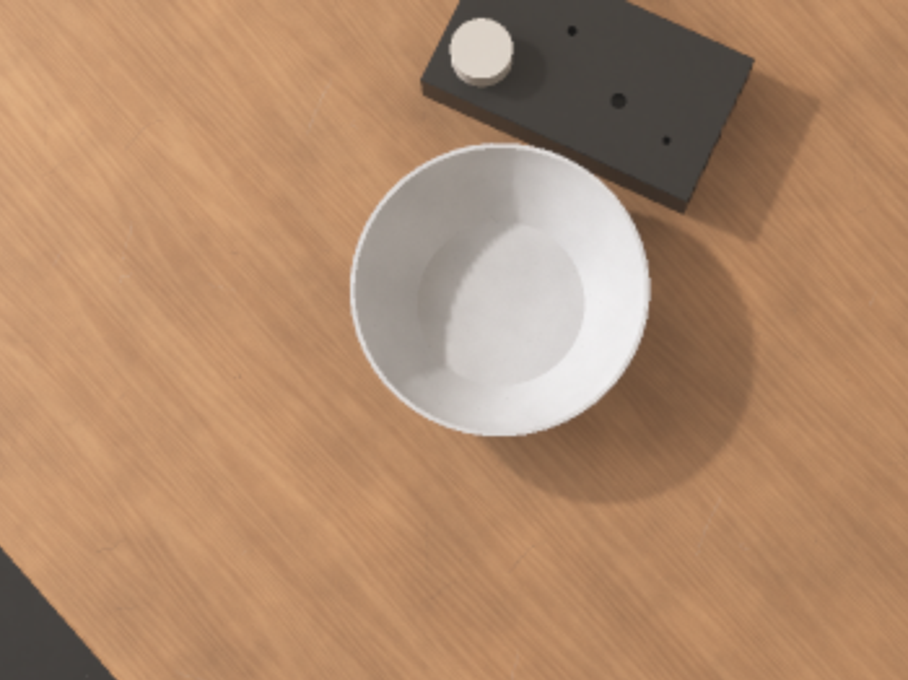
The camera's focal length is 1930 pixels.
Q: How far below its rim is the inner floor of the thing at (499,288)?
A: 3.0 cm
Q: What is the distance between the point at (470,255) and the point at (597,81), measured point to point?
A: 10.0 cm
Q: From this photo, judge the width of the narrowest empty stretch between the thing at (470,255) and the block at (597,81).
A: 1.3 cm
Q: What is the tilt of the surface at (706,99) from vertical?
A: 90°
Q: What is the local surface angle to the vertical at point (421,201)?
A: 40°
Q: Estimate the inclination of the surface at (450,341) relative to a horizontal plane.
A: 0°
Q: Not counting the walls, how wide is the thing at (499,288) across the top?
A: 13.2 cm
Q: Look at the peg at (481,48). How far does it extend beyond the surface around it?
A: 1.2 cm
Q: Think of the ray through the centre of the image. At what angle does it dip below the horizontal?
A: 78°
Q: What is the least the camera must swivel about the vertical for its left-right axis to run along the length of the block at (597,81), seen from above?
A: 26°
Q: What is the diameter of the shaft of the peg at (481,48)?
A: 2.9 cm
